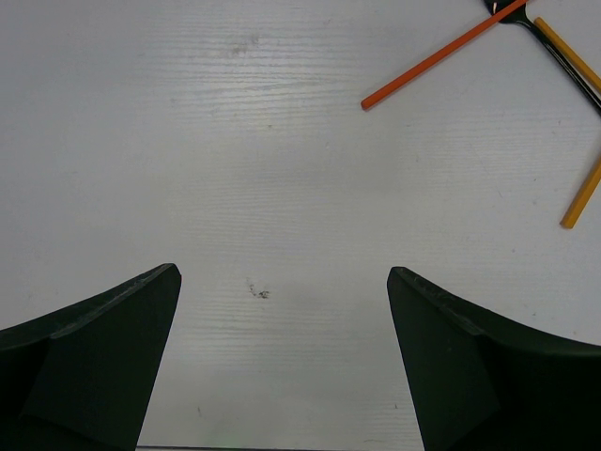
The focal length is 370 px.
When the yellow stick at (587, 188) is dragged toward the photo's centre, which side of it trails, right or left? right
If this picture were rotated 90 degrees counterclockwise, which of the yellow stick at (587, 188) or the dark fork handle at (535, 30) would be further left? the dark fork handle
If I tell you to grab whichever is farther right in the image, which do you take, the yellow stick at (587, 188) or the orange stick at (382, 93)? the yellow stick
If a rail moved the gripper sideways until it reached the dark fork handle at (535, 30), would it carry the gripper right or left in the camera image? right
